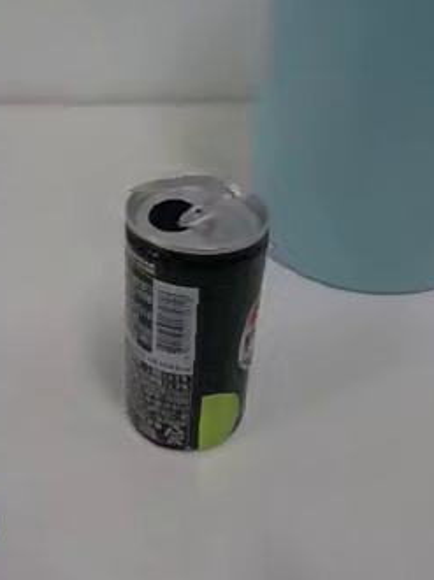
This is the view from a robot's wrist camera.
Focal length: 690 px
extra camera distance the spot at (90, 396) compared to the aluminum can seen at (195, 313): 0.071 meters
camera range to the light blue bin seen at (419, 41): 0.311 meters
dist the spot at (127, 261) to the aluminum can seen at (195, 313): 0.033 meters
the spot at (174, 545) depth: 0.251 meters
